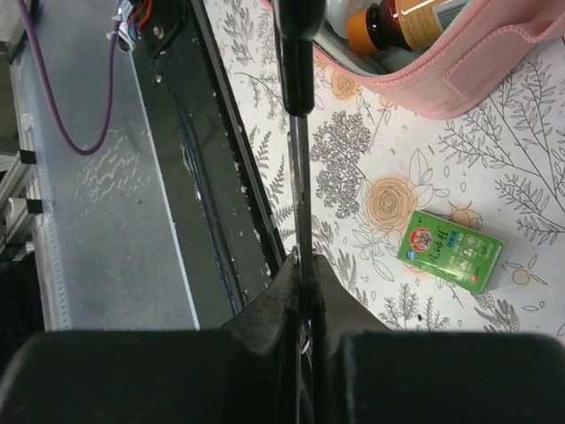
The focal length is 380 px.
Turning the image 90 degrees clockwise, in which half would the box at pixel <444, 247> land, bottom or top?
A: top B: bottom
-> B: bottom
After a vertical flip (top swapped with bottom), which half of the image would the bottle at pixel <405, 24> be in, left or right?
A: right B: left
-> A: right
